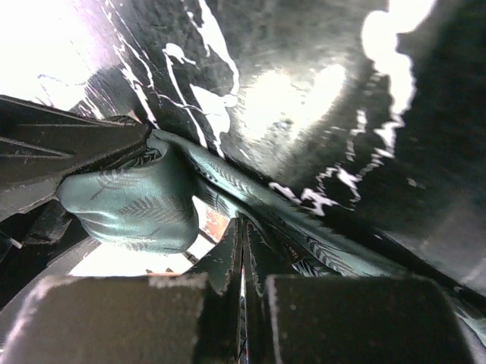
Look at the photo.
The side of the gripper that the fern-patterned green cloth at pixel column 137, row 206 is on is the left.
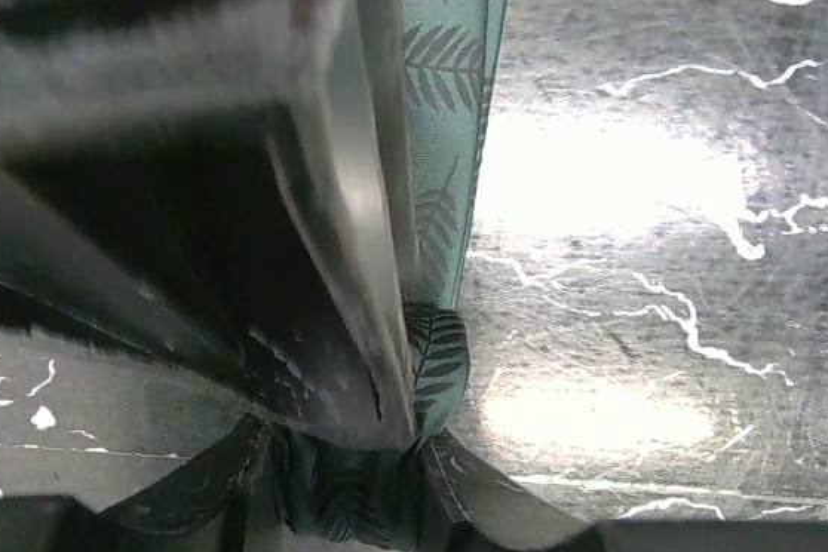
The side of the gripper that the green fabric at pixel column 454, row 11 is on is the right.
